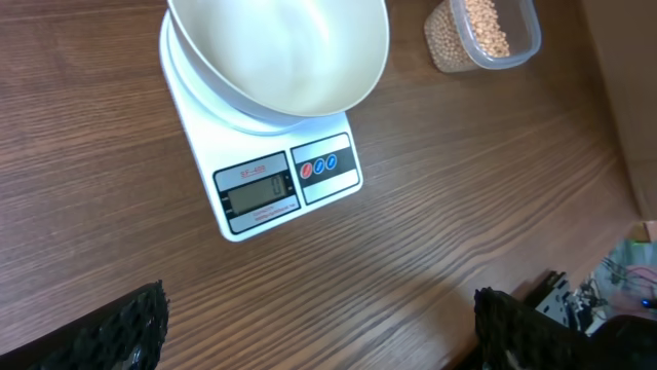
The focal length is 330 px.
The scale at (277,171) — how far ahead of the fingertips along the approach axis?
Moving straight along its axis, the tool tip reaches the level of the scale at (277,171) after 19.9cm.
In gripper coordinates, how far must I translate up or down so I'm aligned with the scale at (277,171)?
The up/down move of the end effector in its own frame that lines it up with the scale at (277,171) is 4.5cm down.
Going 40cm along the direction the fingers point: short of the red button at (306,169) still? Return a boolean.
False
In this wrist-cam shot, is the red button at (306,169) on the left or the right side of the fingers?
With the gripper as reference, the red button at (306,169) sits to the left.
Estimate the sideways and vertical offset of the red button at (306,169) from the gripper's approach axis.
In the gripper frame, pointing the fingers straight at the red button at (306,169) calls for a shift of 2.1cm to the left and 5.0cm down.
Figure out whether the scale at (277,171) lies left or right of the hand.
Compared with the jaws, the scale at (277,171) is off to the left.
